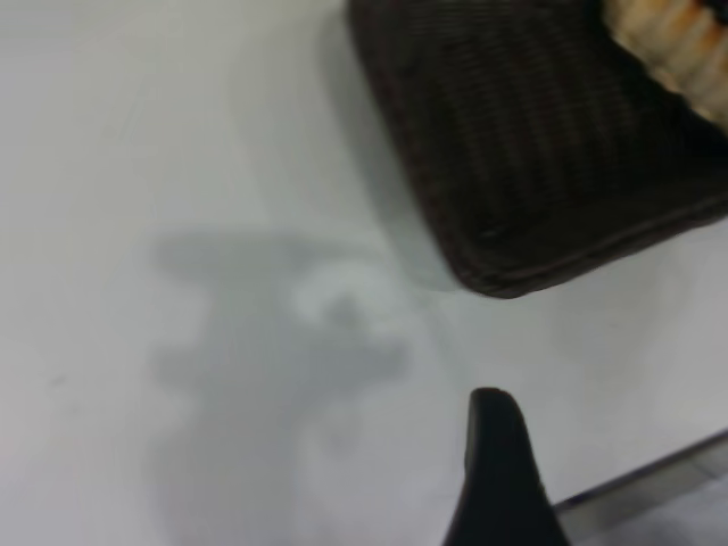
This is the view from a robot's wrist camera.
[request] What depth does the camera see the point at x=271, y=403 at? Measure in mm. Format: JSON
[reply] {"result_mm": 473}
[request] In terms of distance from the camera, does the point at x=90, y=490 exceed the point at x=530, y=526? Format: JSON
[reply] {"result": true}
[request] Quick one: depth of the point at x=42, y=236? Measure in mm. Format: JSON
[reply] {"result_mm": 451}
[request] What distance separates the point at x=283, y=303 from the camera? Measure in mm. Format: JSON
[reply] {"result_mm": 473}
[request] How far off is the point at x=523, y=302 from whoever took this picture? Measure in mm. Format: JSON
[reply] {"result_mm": 495}
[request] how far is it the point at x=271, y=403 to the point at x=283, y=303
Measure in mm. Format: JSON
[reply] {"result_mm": 68}
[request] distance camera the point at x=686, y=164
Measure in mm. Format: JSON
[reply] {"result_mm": 480}
